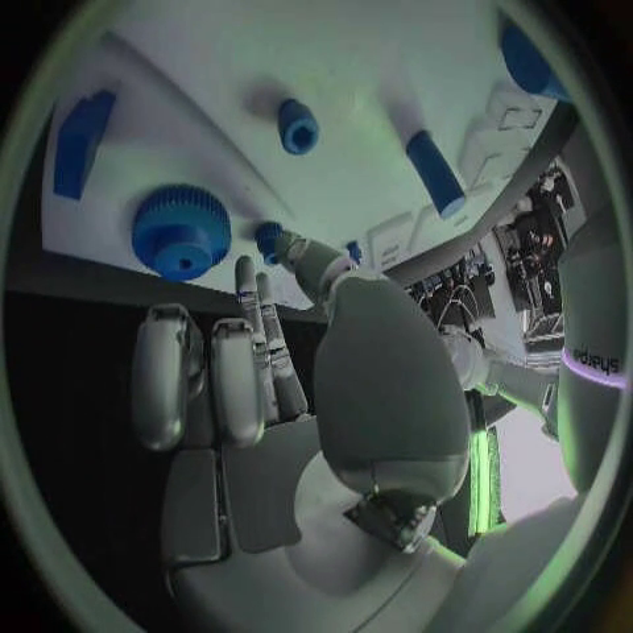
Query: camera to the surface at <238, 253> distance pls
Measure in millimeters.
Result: 140 mm
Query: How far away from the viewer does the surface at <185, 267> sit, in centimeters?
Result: 9.0 cm
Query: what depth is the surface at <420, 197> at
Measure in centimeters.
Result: 13.9 cm
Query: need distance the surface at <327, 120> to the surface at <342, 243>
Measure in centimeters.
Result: 12.7 cm
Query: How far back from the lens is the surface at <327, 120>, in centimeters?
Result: 6.2 cm
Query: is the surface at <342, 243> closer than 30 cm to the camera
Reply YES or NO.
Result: YES
